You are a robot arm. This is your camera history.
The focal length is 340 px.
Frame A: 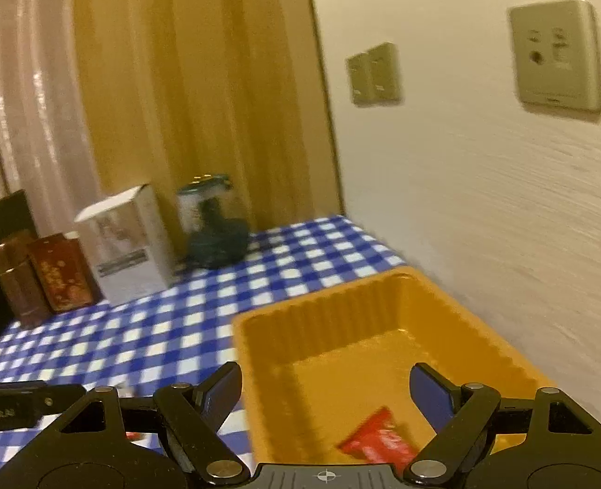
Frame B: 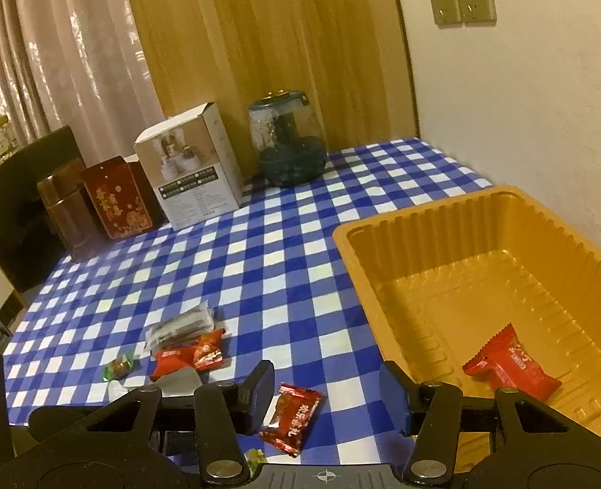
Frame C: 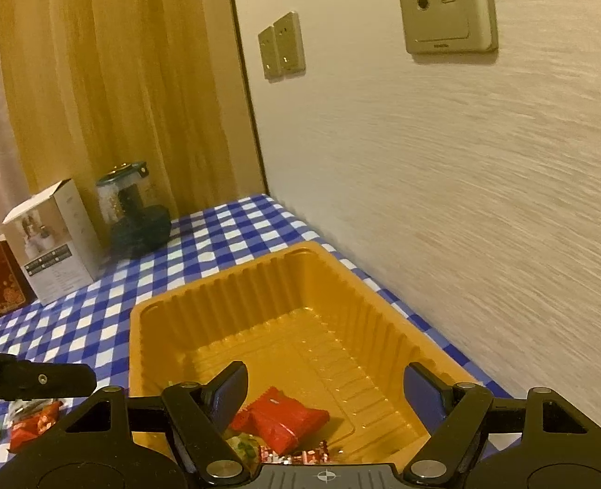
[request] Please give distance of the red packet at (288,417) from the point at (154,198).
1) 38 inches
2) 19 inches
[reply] 2) 19 inches
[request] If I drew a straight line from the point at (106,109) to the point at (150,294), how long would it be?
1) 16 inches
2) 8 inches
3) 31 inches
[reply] 1) 16 inches
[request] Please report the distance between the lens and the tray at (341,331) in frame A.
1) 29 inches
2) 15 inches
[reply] 2) 15 inches
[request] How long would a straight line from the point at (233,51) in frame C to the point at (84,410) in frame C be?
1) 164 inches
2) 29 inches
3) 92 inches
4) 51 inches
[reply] 2) 29 inches
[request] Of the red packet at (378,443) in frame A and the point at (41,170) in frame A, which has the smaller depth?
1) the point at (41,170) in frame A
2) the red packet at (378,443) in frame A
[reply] 2) the red packet at (378,443) in frame A
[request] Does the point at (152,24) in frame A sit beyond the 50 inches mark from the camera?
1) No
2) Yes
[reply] 1) No
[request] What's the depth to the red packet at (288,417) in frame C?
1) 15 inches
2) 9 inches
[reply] 2) 9 inches
